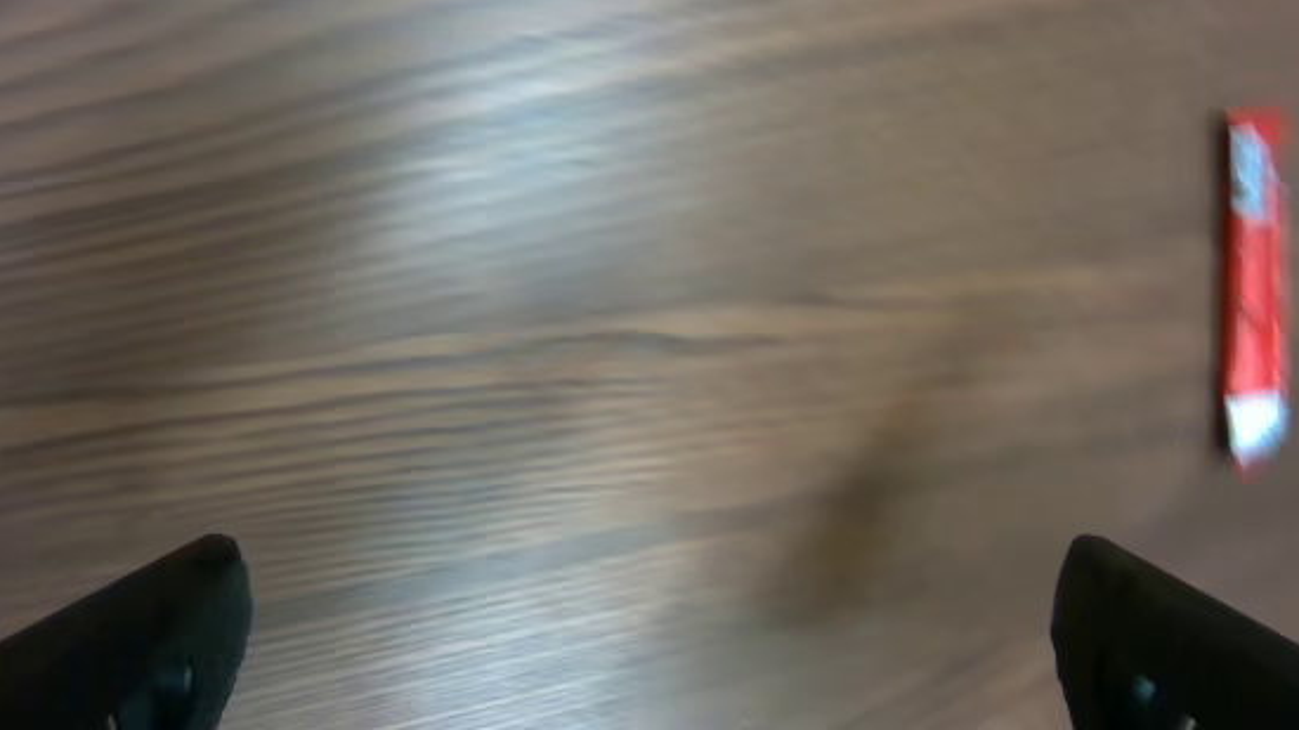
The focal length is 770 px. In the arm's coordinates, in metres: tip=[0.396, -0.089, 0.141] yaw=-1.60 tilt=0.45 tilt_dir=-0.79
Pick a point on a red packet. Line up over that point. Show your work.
Red packet: pixel (1260, 131)
Where the gripper would land: (482, 353)
Error right in the picture: about 0.325 m
Error up in the picture: about 0.080 m
Picture right, in the arm's axes = (cos(yaw), sin(yaw)) = (cos(-1.60), sin(-1.60)) = (-0.029, -1.000)
Picture up, in the arm's axes = (-sin(yaw), cos(yaw)) = (1.000, -0.029)
Move = error right * picture right + error up * picture up = 0.325 * (-0.029, -1.000) + 0.080 * (1.000, -0.029) = (0.071, -0.327) m
Target = tip + move = (0.396, -0.089) + (0.071, -0.327) = (0.467, -0.416) m
Distance to move = sqrt(0.071^2 + (-0.327)^2) = 0.335 m
Lined up before moving (within 0.02 m)? 0.335 >= 0.02, so no
